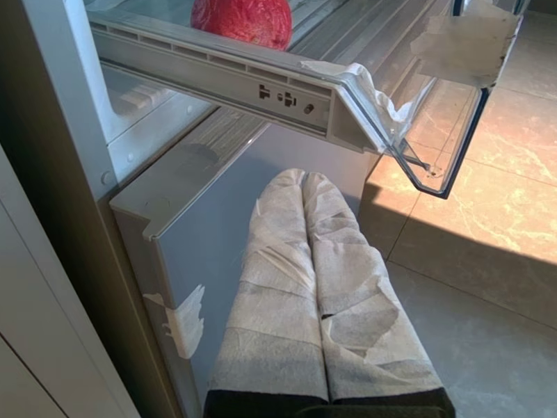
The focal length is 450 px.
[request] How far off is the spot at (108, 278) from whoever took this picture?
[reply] I'd estimate 15.7 inches.
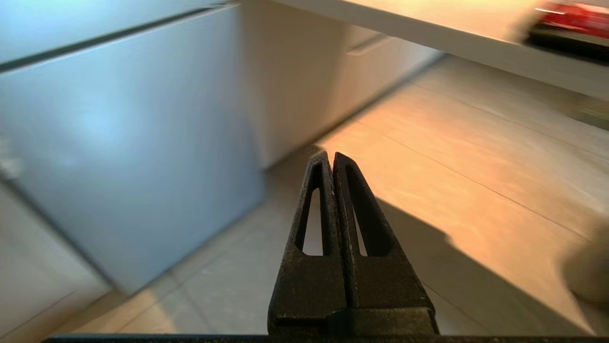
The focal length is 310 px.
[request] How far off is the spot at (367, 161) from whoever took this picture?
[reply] I'd estimate 60.9 inches.
